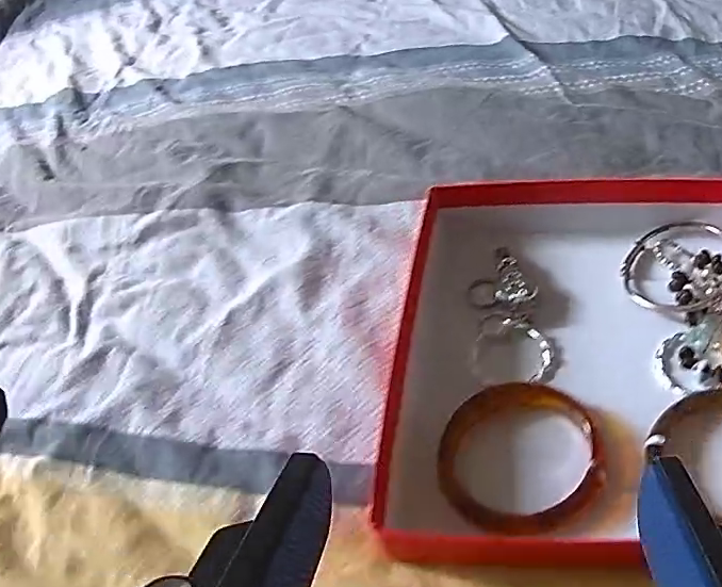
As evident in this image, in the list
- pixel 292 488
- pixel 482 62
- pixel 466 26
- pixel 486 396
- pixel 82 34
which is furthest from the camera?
pixel 82 34

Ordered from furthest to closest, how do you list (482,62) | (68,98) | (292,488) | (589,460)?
1. (68,98)
2. (482,62)
3. (589,460)
4. (292,488)

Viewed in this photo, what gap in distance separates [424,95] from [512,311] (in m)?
0.26

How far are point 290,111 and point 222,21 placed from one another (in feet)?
1.04

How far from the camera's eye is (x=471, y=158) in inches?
17.56

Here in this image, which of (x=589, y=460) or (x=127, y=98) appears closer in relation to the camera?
(x=589, y=460)

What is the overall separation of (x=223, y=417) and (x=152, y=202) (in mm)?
217

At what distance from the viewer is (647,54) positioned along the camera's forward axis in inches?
20.53

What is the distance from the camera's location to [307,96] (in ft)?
1.88

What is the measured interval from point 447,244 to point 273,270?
110 mm

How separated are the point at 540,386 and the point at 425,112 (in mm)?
285

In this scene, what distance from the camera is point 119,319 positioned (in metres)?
0.41

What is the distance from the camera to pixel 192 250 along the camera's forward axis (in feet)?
1.44

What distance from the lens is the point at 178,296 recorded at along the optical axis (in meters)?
0.41

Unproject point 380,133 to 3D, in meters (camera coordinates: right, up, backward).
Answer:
(0.013, 0.122, -0.496)

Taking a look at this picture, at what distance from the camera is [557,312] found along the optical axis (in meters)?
0.33

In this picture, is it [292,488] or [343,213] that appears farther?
[343,213]

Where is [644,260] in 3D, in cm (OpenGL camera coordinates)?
(15.6, 1.9, -33.9)

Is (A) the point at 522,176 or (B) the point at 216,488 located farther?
(A) the point at 522,176

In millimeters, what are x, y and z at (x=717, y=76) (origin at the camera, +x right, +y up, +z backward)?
(297, 190, -479)

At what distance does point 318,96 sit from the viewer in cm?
56.6

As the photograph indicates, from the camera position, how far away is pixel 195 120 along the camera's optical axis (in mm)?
578

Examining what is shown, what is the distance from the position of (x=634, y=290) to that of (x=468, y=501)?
148 millimetres
